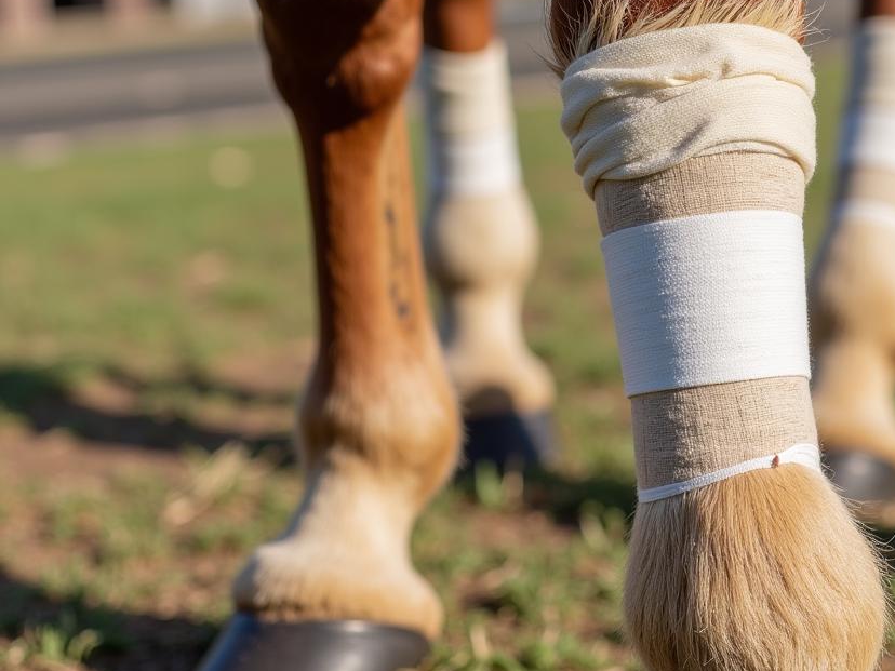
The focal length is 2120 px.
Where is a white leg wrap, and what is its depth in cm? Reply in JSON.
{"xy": [702, 243], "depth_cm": 103.0}
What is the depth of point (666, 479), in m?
1.03
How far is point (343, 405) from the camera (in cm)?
141.2
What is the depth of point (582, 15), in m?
1.05
